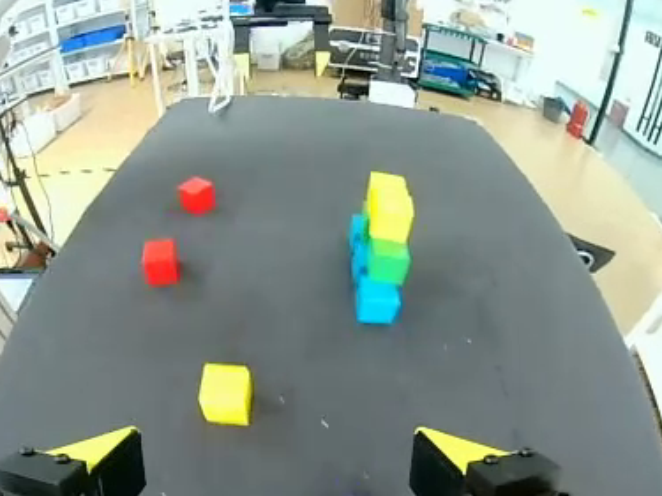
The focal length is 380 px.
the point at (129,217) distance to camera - 41 cm
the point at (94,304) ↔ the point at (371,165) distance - 41 cm
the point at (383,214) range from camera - 30 cm
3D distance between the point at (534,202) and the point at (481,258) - 21 cm
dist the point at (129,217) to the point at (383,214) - 30 cm
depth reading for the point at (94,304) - 30 cm
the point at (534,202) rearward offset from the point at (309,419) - 28 cm
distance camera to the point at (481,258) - 40 cm
